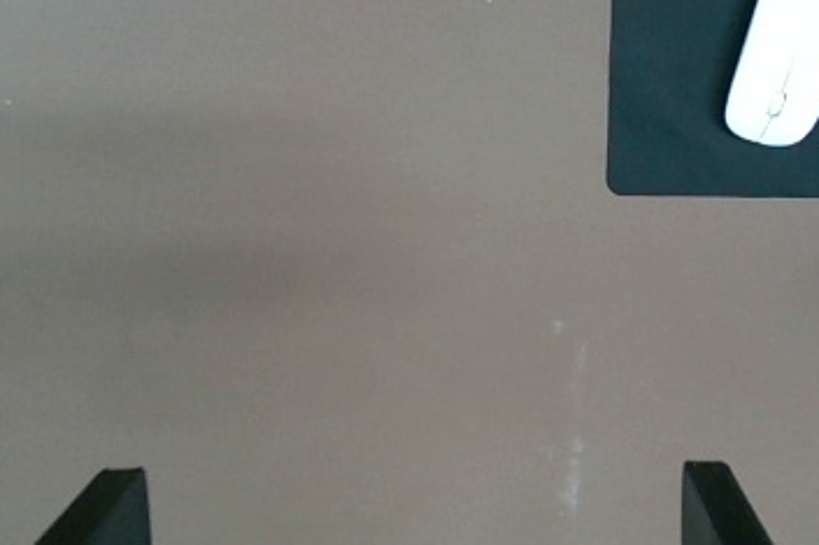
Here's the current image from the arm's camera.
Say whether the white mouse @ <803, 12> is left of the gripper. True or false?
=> false
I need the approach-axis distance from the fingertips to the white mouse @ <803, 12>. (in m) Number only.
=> 0.375
